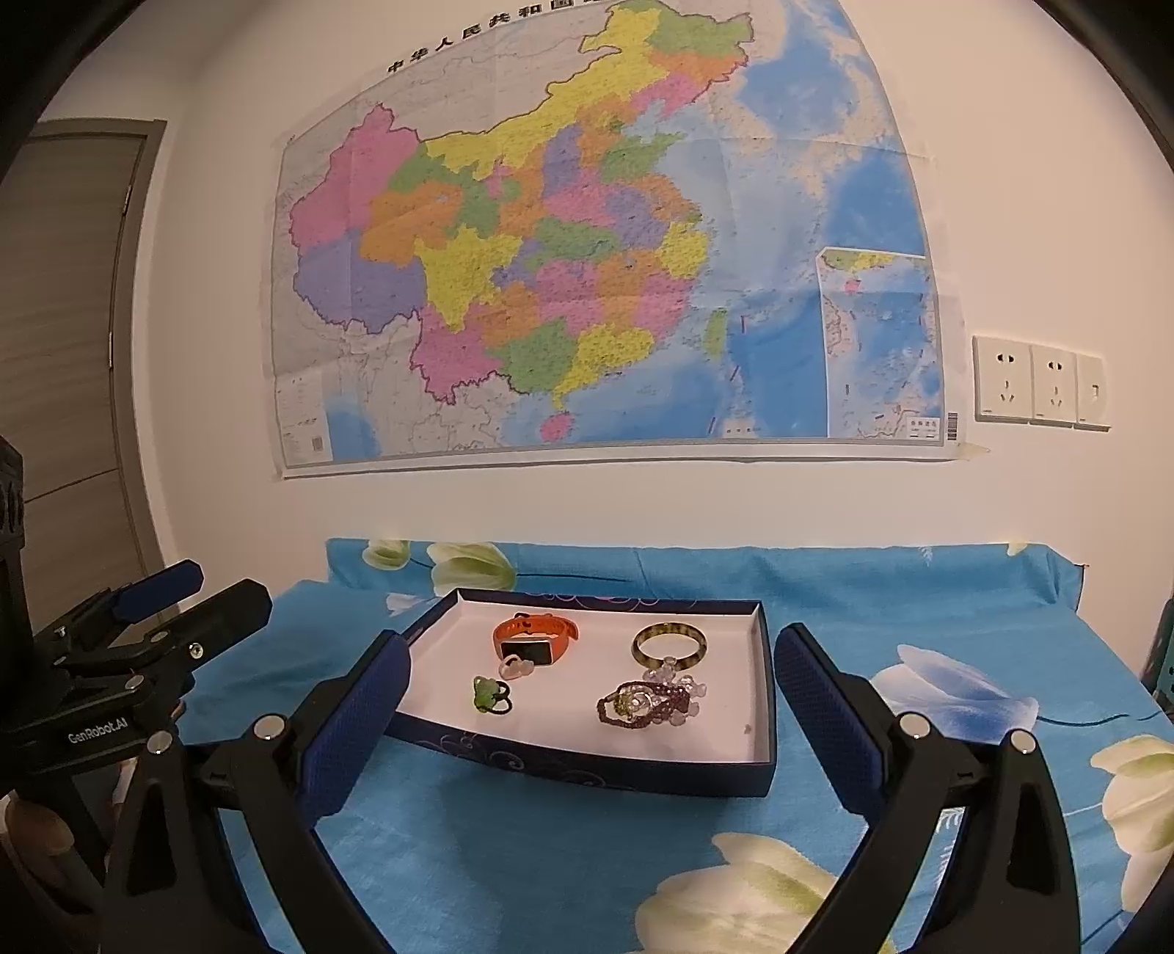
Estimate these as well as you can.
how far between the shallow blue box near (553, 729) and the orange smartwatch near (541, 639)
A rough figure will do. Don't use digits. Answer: Eight centimetres
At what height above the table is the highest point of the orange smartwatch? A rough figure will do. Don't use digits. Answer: Two centimetres
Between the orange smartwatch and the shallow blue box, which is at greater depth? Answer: The orange smartwatch
